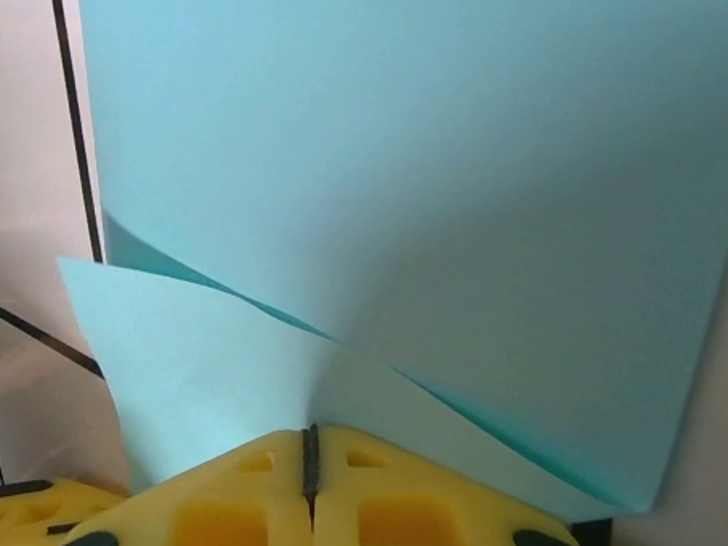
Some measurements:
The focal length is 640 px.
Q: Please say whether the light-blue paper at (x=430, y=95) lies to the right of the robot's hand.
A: Yes.
